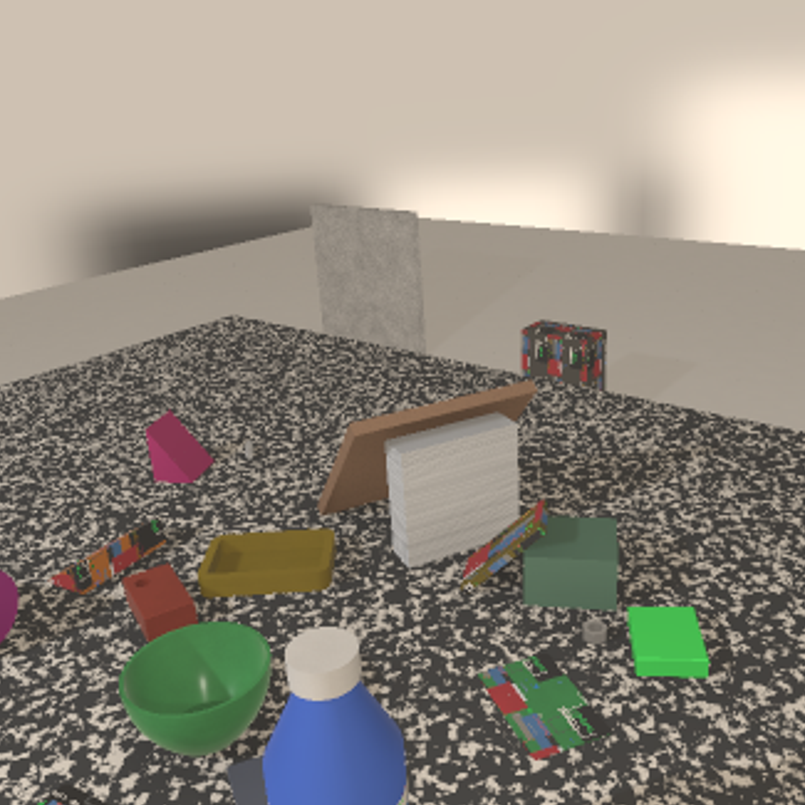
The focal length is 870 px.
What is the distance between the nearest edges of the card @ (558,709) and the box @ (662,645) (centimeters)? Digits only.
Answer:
4.2
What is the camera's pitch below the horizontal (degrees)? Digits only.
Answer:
21
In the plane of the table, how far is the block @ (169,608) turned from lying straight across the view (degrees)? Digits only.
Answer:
60
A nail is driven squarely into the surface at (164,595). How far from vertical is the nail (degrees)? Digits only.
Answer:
1
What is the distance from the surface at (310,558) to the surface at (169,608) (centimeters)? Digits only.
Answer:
13.0
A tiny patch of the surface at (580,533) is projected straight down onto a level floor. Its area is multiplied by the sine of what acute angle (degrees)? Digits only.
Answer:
90
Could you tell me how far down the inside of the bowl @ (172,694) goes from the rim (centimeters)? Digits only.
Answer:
4.6
